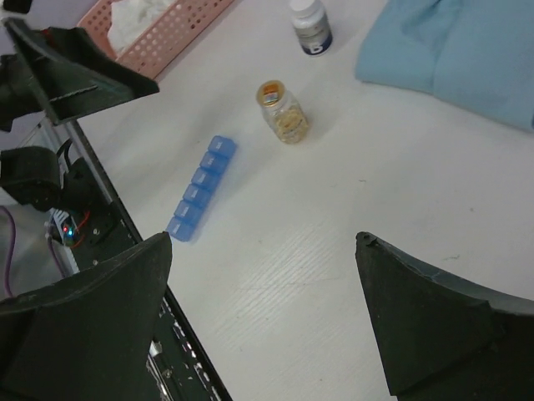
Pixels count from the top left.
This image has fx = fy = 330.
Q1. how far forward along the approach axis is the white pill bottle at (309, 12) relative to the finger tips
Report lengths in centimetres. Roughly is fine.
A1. I'd say 40 centimetres.

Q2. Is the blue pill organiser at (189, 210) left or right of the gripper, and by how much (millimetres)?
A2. My estimate is 113 millimetres left.

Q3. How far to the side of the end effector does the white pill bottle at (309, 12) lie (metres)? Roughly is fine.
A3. Looks like 0.06 metres right.

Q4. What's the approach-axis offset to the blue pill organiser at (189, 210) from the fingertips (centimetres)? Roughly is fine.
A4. About 22 centimetres.

